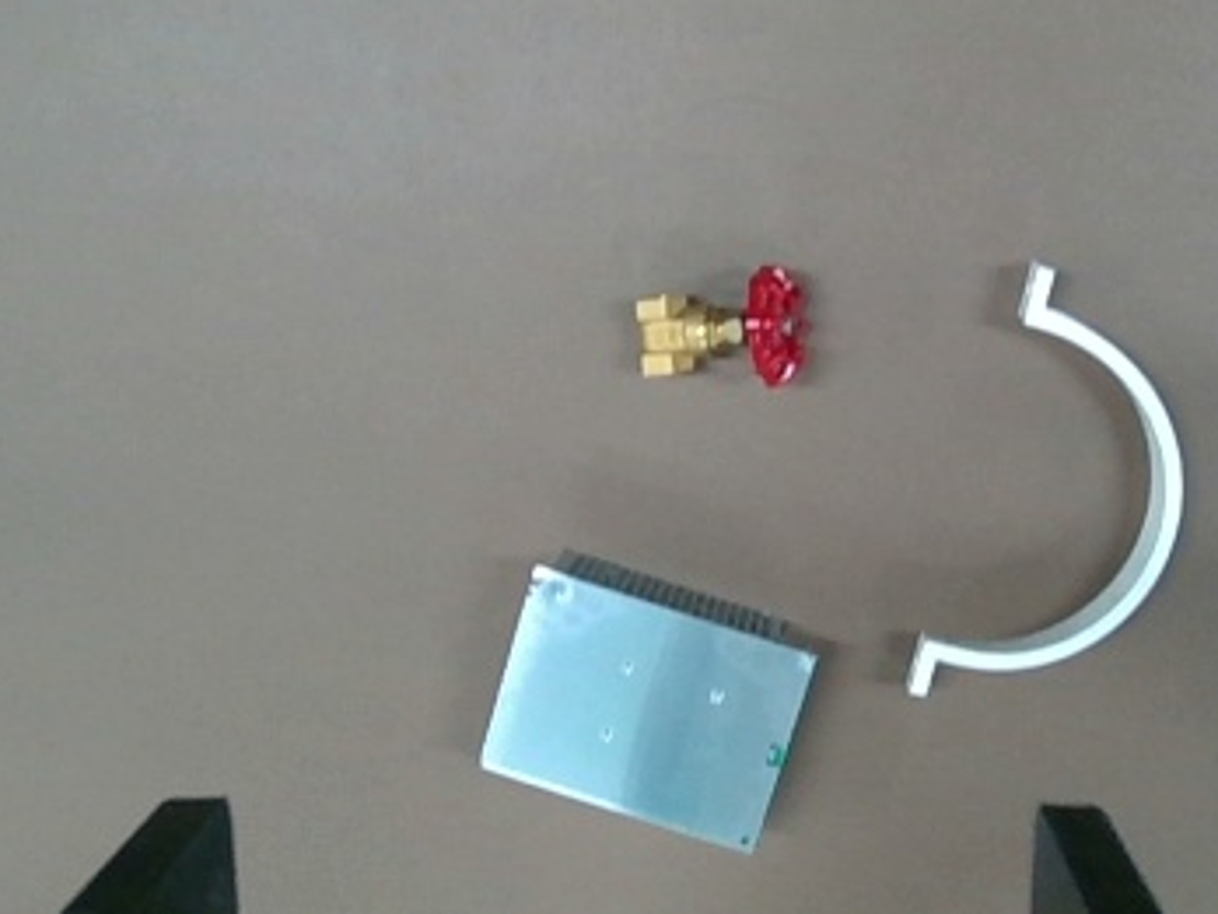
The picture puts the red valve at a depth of 57 cm.
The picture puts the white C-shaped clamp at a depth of 59 cm.
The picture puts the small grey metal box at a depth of 60 cm.
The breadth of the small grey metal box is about 13 cm.
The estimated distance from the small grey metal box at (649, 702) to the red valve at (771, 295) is 19 cm.
